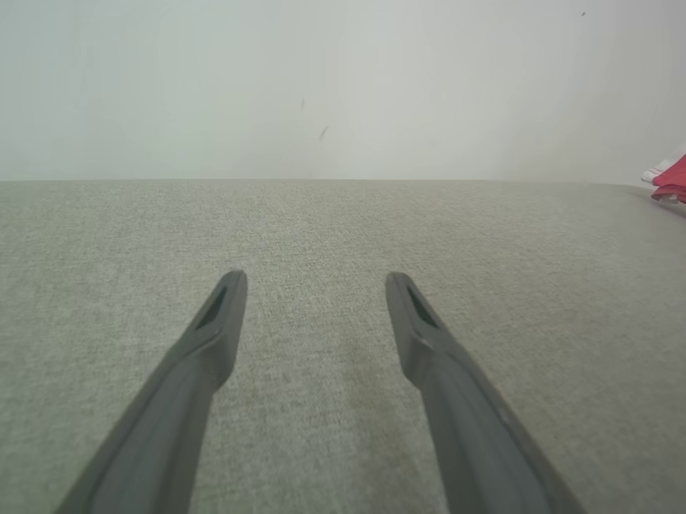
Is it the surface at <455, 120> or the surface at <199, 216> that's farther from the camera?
The surface at <455, 120>
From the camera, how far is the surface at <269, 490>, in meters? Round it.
0.08 metres
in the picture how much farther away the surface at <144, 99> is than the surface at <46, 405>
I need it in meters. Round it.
0.28 metres
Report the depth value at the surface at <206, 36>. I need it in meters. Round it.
0.36 metres
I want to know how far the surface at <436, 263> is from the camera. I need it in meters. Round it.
0.19 metres
